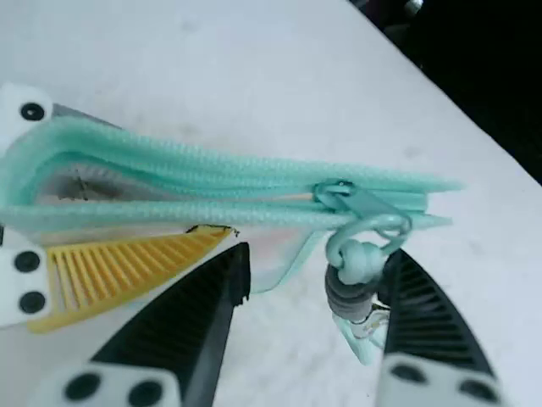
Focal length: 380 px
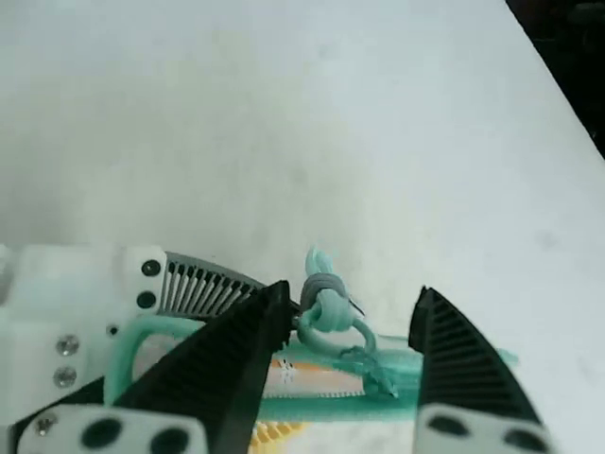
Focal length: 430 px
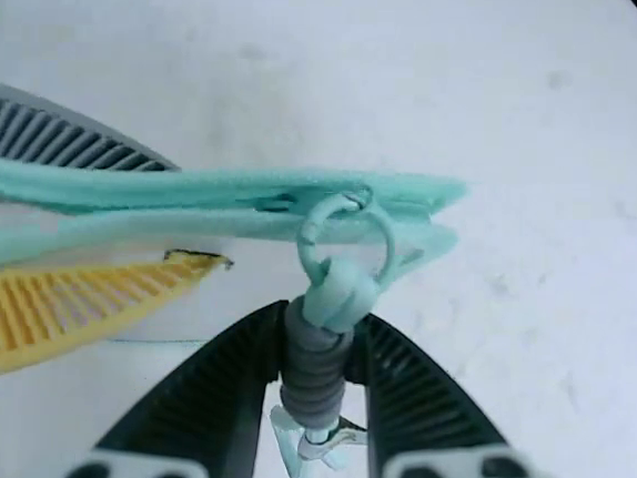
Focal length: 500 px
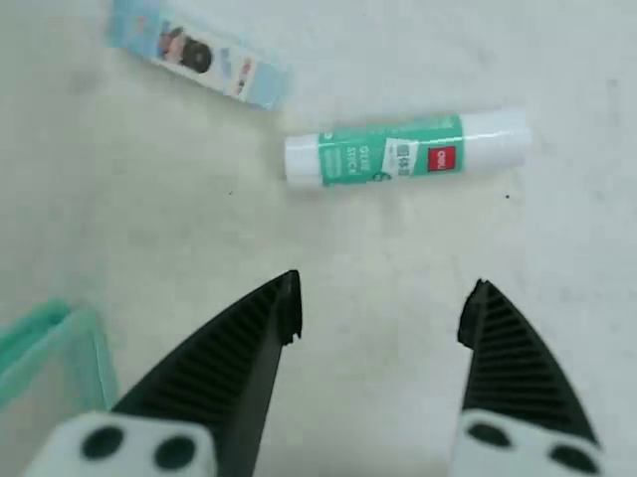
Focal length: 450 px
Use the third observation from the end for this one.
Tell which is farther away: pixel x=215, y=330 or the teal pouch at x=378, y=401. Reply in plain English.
The teal pouch at x=378, y=401, I'd say.
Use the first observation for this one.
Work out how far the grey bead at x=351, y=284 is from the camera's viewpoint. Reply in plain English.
Estimated at 129 millimeters.
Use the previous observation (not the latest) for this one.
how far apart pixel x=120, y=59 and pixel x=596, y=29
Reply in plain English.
I get 344 millimeters.
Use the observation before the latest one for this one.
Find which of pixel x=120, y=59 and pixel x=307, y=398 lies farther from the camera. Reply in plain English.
The more distant is pixel x=120, y=59.
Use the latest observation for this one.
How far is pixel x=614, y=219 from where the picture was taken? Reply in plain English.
176 millimeters or so.
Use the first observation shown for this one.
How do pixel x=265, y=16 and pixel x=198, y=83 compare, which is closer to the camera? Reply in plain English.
Pixel x=198, y=83 sits closer.
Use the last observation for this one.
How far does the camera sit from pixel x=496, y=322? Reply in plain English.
I'd estimate 109 millimeters.
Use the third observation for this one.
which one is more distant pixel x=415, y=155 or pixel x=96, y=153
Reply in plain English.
Probably pixel x=415, y=155.
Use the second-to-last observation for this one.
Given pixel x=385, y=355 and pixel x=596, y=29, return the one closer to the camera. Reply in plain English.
Pixel x=385, y=355 sits closer.
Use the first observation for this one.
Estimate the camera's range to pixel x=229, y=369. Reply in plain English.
Depth: 261 millimeters.
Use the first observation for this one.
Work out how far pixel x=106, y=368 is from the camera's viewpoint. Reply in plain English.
Its depth is about 77 millimeters.
